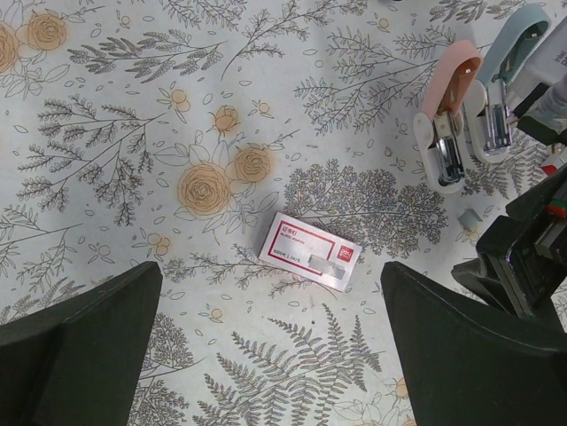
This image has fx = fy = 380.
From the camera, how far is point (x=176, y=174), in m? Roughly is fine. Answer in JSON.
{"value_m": 0.28}
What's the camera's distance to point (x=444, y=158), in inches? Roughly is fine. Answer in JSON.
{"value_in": 11}
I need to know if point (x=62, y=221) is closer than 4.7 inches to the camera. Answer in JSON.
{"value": false}
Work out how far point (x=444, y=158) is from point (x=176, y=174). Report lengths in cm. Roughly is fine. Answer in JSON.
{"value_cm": 20}
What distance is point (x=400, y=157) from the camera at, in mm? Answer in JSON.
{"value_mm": 301}
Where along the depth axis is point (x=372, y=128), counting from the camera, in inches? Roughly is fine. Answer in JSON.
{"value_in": 12}
